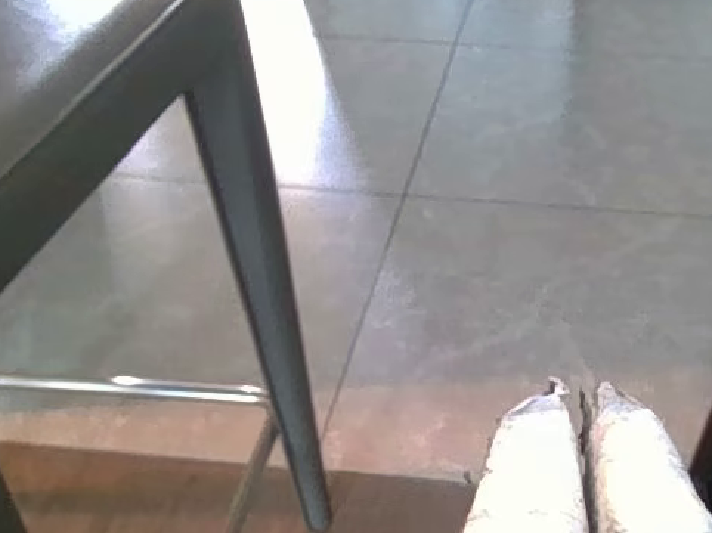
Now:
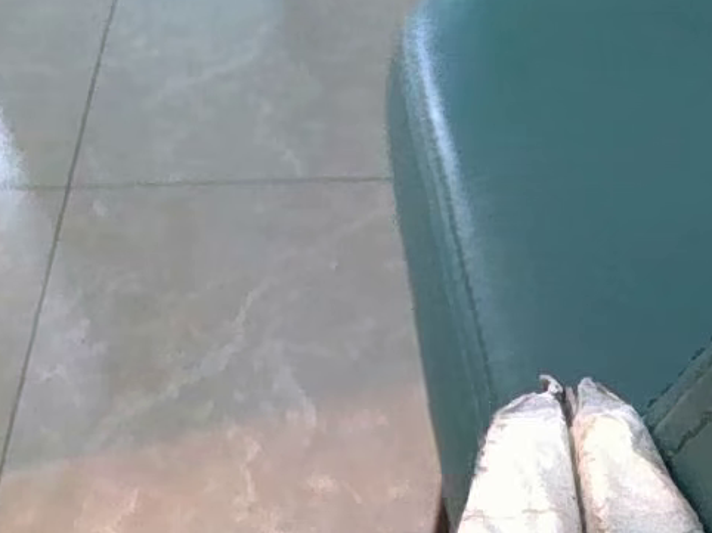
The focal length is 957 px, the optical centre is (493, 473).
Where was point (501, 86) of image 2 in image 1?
out of view
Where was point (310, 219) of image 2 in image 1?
[597, 238]
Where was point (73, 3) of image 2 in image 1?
[415, 67]
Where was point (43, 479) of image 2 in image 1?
[372, 397]
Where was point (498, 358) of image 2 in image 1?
out of view
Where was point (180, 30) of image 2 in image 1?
[500, 91]
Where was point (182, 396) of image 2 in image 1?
[484, 354]
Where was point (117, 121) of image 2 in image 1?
[445, 153]
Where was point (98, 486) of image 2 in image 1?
[414, 408]
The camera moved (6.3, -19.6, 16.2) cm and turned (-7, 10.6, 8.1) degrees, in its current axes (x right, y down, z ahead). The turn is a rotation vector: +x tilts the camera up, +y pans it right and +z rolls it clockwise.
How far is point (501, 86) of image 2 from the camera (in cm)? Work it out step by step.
Match in image 1: out of view, so can't triangulate
Depth ≈ 30.0 cm
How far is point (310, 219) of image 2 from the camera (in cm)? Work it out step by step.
Match in image 1: (597, 238)
Lens distortion: small
Without the rotation = (597, 238) rotated by (7, -10.6, -8.1) degrees = (376, 109)
Shift in y = 109 - 219 = -110 px
Pixels from centre = 109 - 473 = -364 px
Depth = (focal length · move down - pixels from centre · move ahead) / shift = (957 · (-19.6) - (-364) · 16.2) / (-110) = (-18757.2 - (-5896.8)) / (-110) = -12860.4 / (-110) = 116.9 cm
